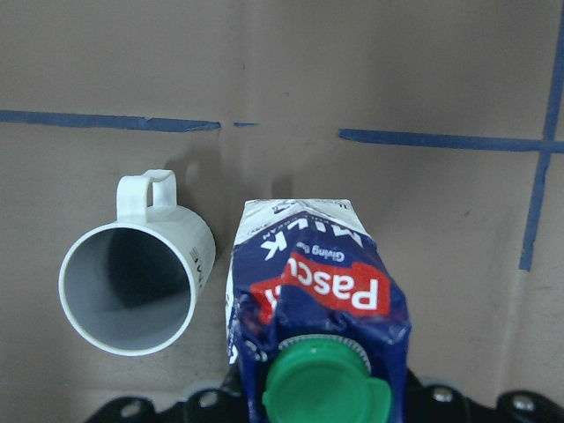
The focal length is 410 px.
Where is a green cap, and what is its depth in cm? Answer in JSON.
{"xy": [320, 382], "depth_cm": 11.5}
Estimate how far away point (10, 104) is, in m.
0.312
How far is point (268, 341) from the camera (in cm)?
11.9
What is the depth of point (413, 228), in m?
0.329
